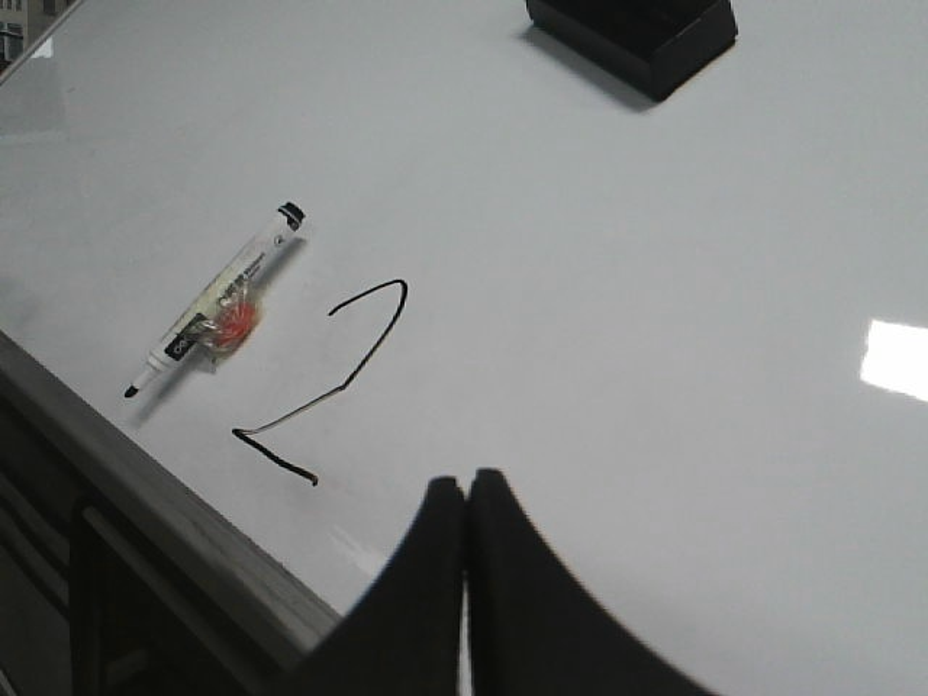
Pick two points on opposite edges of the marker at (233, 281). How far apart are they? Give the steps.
Physical span ≈ 13.7 cm
Endpoints: (128, 397), (299, 209)
Span in the image = √((299 - 128)² + (397 - 209)²) = 254 px
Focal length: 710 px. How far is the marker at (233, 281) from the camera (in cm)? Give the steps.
Depth = focal length × physical span / span in the image = 710 × 13.7 / 254 = 38.3 cm
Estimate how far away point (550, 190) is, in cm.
36.2
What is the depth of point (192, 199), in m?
0.492
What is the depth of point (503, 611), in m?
0.075
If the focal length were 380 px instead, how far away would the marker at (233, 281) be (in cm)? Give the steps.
Depth = focal length × physical span / span in the image = 380 × 13.7 / 254 = 20.5 cm
